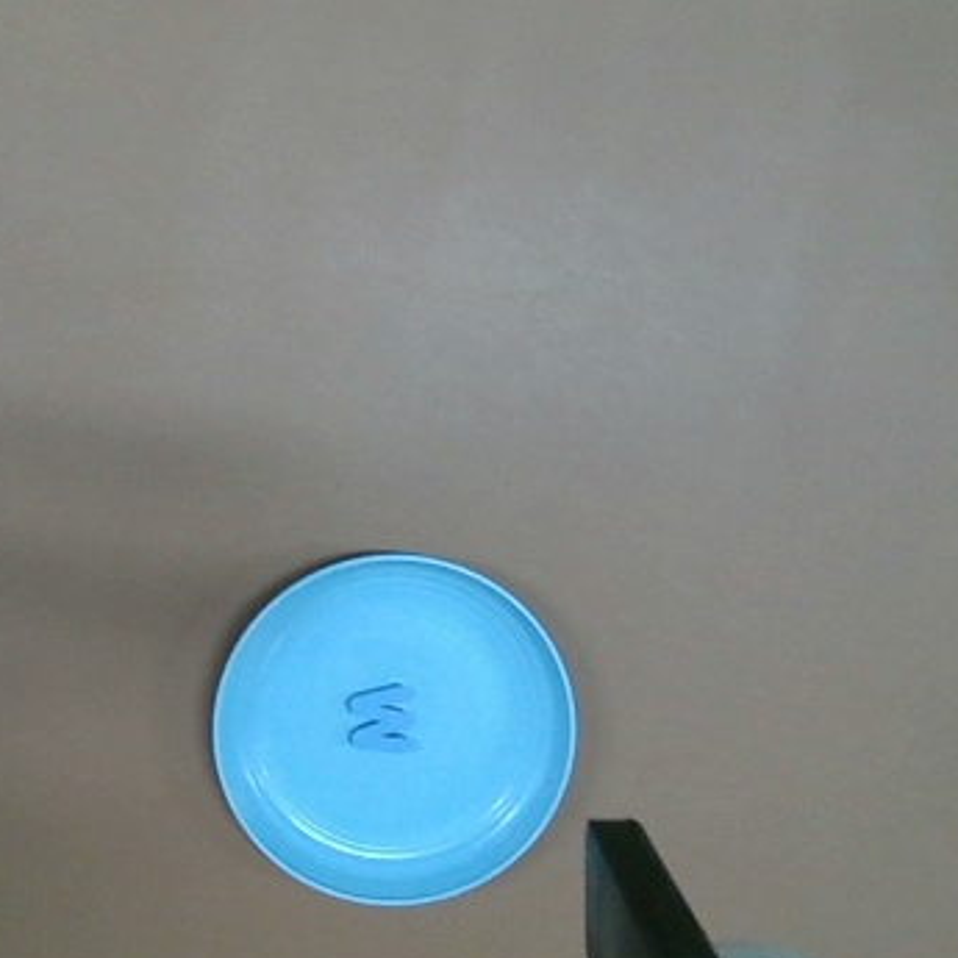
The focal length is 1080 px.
Which way is the blue plate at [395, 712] from the gripper, left or right?
right
Determine the axial distance between the fingertips and the blue plate. In m, please.
about 0.423 m
